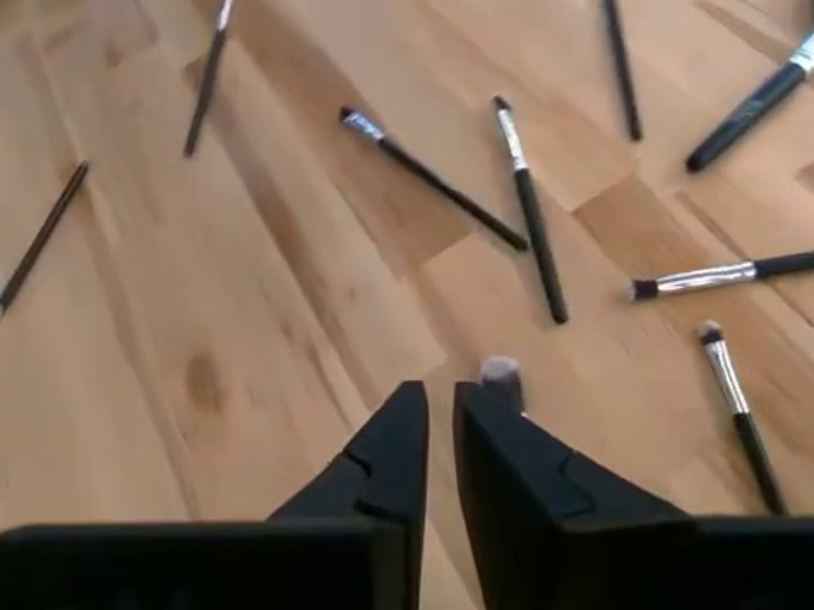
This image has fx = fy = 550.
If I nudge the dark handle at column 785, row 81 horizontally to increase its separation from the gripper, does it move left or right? right
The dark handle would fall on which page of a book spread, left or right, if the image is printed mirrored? left
